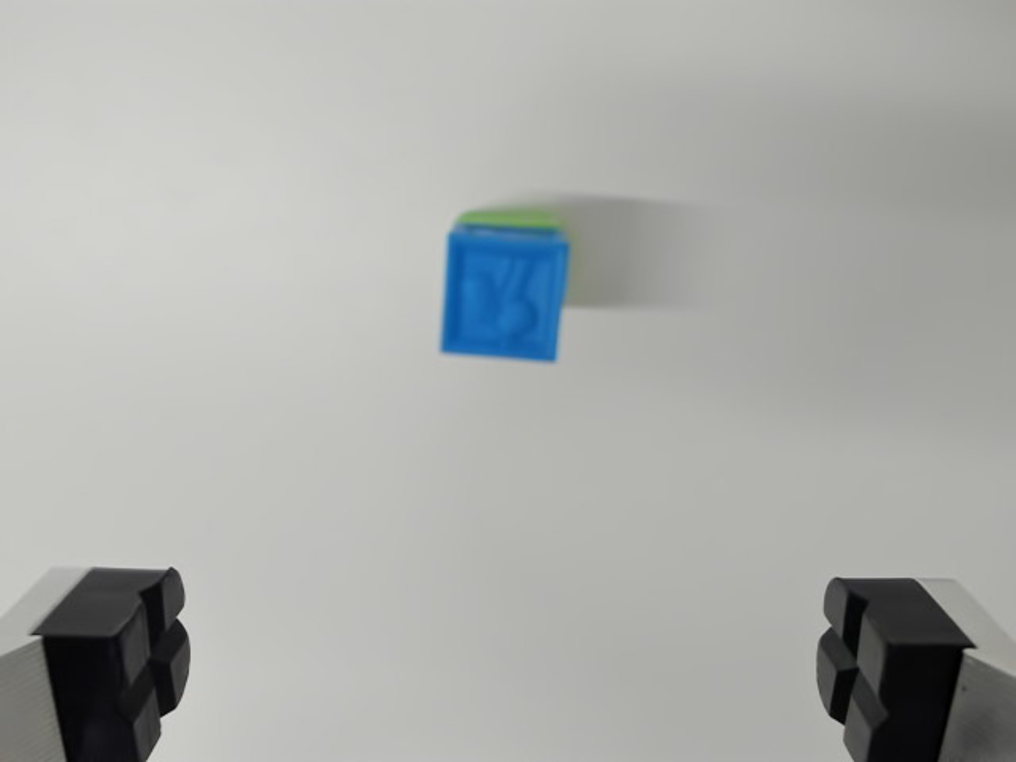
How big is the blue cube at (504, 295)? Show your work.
Real span ≈ 5.8 cm
Opposite edges: (501, 356), (509, 228)
Span in the image = √((509 - 501)² + (356 - 228)²) = 128 px
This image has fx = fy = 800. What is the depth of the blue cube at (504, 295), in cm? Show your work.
Depth = focal length · real span / span in the image = 800 · 5.8 / 128 = 36.2 cm
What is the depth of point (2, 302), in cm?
46.0
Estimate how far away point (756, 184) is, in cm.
44.0
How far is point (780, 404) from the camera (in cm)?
47.6
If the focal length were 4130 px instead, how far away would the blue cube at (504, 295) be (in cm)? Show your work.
Depth = focal length · real span / span in the image = 4130 · 5.8 / 128 = 187.1 cm
